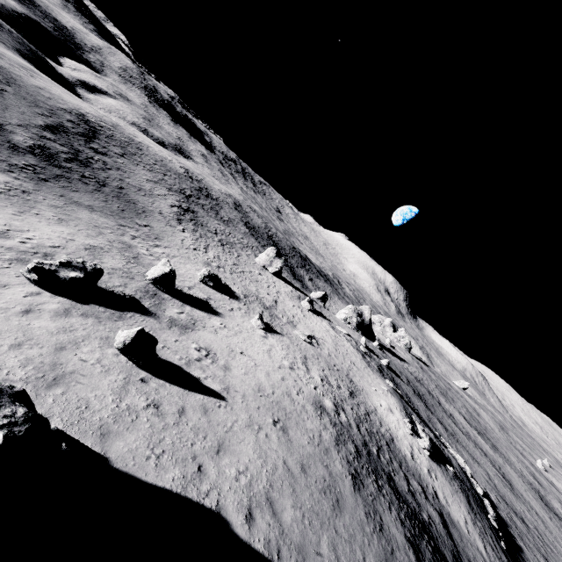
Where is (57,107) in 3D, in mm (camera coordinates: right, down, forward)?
(-34621, -26867, 43531)

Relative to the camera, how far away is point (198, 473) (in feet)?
28.7

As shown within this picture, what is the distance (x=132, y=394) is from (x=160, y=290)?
13.1 meters

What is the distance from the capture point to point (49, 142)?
3378 centimetres

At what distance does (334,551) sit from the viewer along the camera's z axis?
376 inches

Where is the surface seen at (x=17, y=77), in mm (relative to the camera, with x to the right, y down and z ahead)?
(-38296, -29503, 40781)

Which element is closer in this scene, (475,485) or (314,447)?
(314,447)

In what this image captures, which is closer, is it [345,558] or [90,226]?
[345,558]

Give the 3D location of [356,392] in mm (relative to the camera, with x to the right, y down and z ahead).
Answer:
(7476, 10933, 27656)

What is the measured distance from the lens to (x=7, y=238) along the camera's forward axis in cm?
1584

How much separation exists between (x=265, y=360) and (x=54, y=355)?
43.9 ft

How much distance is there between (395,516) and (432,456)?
15845mm

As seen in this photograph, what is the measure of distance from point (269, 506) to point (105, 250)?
870 inches

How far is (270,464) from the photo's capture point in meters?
11.0

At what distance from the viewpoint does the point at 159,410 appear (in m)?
10.0

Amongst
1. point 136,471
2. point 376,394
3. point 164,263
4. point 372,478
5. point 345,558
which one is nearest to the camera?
point 136,471

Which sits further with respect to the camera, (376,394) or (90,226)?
(376,394)

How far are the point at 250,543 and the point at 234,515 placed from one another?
0.80m

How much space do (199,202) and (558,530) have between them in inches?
3697

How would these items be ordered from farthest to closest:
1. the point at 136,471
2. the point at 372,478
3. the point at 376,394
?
the point at 376,394 → the point at 372,478 → the point at 136,471

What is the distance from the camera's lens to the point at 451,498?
886 inches

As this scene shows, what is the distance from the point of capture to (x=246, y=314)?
96.6 feet

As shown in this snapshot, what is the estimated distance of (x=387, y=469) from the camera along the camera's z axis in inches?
718
